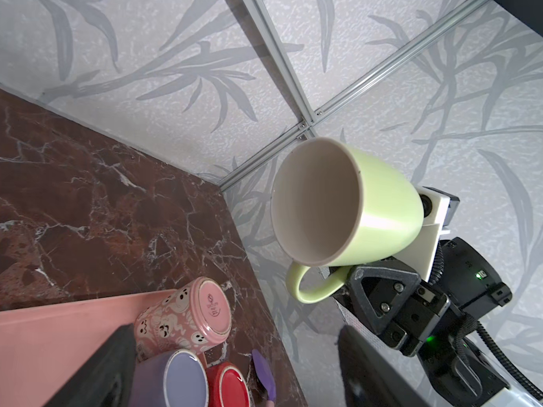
Measuring the green mug's sideways offset from the gripper along the camera's left-to-right axis, is it positive or negative?
Answer:
positive
Does the green mug fail to be farther from the camera than the pink ghost-patterned cup?
Answer:
yes
When passing the green mug over to the pink ghost-patterned cup, does the object travel rightward in the photo?
Answer:
no
If the pink ghost-patterned cup slid a bit leftward in the camera's view, would the room between it and the gripper become larger or smaller?
Answer:
larger
If a flash went off at the camera, which object would its light reach first, the pink ghost-patterned cup or the green mug?
Answer:
the green mug
